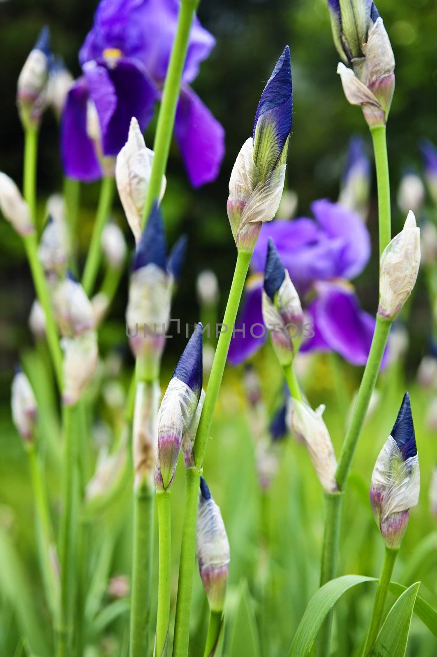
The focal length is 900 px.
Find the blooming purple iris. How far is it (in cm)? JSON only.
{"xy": [314, 282], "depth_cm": 57.8}
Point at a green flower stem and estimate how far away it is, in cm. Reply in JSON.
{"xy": [44, 534], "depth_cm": 53.5}
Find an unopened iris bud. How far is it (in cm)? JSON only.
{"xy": [262, 160], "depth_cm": 34.8}
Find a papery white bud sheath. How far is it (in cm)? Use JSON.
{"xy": [212, 549], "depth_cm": 36.0}
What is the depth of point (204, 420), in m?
0.353
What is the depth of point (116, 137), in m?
0.450
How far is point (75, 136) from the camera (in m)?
0.531
